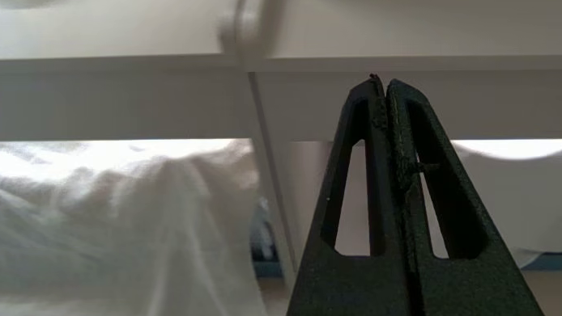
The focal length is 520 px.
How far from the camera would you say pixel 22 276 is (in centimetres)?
85.6

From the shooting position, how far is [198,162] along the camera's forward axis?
71.6 cm

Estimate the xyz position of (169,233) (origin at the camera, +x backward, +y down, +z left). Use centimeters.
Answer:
(-75.6, 10.3, 15.0)

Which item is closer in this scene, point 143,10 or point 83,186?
point 143,10

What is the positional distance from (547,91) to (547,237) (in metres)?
0.39

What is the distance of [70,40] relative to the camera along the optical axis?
0.44 m

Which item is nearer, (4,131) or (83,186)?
(4,131)

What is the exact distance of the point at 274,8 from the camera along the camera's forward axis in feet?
1.40

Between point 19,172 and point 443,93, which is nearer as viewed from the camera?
point 443,93

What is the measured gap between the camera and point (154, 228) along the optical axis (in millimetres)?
760

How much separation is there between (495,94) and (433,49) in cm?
6.4

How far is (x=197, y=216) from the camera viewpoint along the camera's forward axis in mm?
736

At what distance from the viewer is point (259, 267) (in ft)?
2.64

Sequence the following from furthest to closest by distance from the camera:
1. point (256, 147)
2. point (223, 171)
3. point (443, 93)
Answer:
point (223, 171)
point (256, 147)
point (443, 93)

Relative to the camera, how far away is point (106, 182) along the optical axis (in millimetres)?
759

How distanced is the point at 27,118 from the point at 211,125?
0.16 m

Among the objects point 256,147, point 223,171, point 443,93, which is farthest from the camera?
point 223,171

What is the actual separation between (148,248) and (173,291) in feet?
0.23

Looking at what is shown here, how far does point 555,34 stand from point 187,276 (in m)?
0.58

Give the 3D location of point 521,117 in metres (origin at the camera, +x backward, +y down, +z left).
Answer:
(-0.411, -0.033, -0.196)

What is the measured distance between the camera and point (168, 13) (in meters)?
0.45

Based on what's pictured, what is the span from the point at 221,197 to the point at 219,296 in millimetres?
147

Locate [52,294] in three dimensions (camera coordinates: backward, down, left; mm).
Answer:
(-848, 203, 339)
